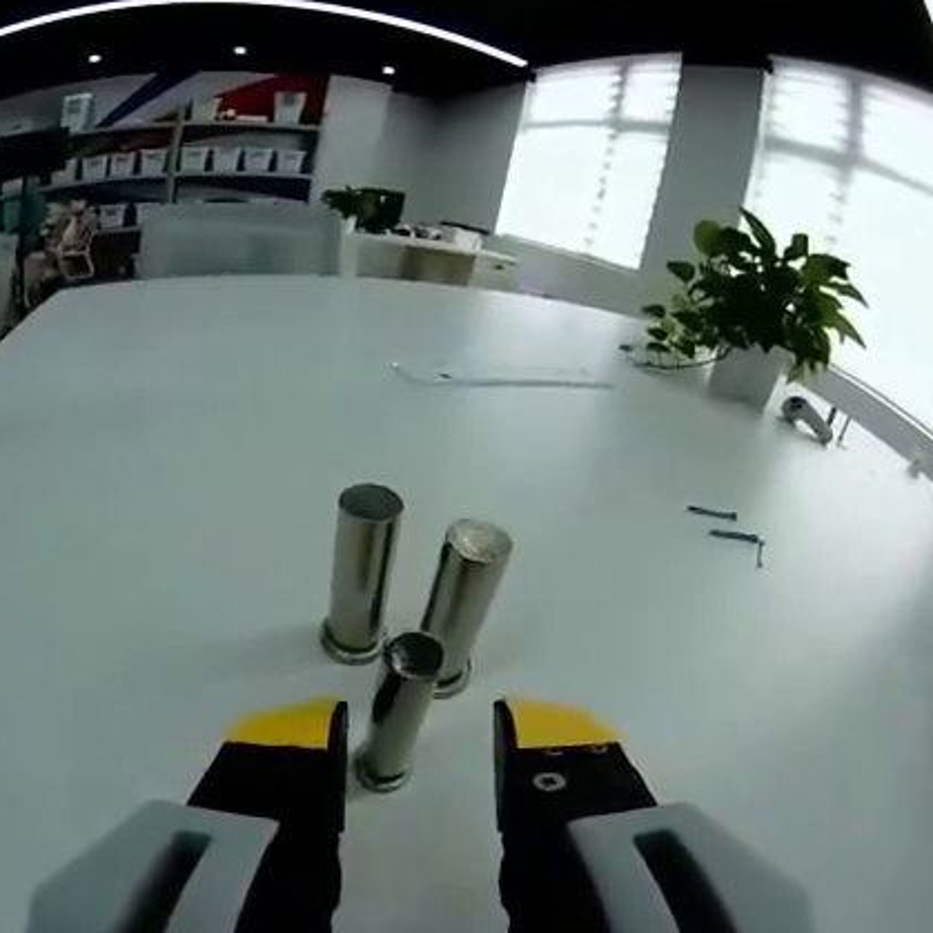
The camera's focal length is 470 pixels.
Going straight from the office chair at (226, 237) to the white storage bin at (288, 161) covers 4.233 meters.
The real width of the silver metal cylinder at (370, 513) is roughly 0.018 meters.
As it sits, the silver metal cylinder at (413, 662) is 0.063 meters tall.
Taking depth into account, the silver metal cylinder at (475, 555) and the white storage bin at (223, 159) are 5.069 meters apart.
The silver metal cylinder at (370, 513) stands 0.064 meters high.
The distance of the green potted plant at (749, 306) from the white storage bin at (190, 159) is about 4.836 meters.
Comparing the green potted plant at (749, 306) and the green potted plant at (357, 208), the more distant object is the green potted plant at (357, 208).
